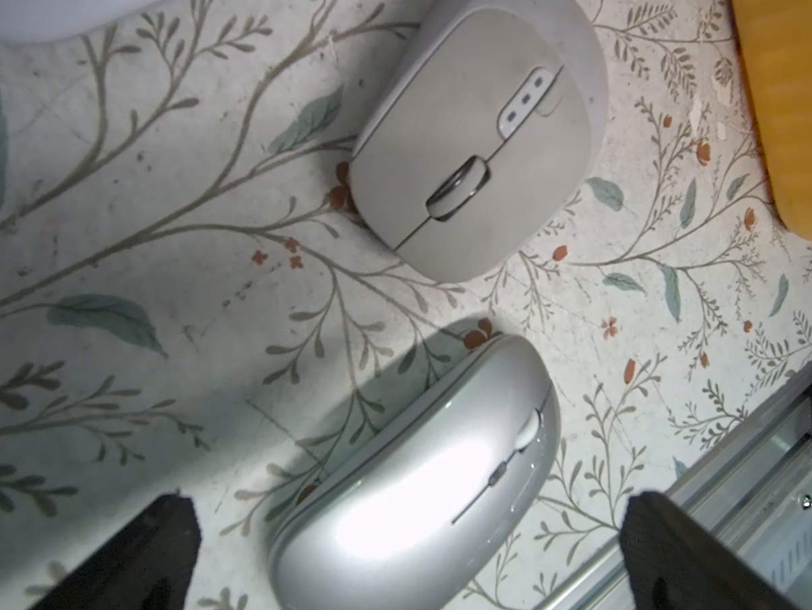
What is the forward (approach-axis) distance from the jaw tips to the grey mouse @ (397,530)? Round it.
Around 2 cm forward.
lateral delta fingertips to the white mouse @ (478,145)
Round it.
Roughly 2 cm to the right for the white mouse @ (478,145).
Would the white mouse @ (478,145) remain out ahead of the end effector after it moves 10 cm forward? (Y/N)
N.
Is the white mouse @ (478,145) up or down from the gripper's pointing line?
For pointing at the white mouse @ (478,145), the required vertical shift in the tool frame is up.
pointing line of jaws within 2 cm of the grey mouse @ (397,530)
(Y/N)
N.
